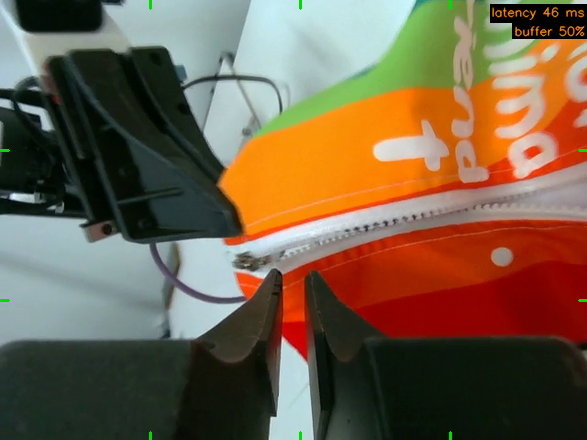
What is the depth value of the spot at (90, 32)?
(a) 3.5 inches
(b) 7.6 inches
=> (b) 7.6 inches
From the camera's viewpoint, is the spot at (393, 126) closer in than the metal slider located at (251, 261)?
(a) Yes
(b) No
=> (a) Yes
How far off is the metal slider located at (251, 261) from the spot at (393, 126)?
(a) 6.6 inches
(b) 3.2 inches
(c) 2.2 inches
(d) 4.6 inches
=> (b) 3.2 inches
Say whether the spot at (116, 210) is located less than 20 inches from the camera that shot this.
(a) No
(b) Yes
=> (b) Yes
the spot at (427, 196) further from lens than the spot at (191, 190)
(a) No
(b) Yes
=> (a) No
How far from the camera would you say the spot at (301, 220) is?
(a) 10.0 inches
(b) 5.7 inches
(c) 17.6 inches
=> (b) 5.7 inches
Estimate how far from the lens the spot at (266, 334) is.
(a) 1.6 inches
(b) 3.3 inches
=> (b) 3.3 inches
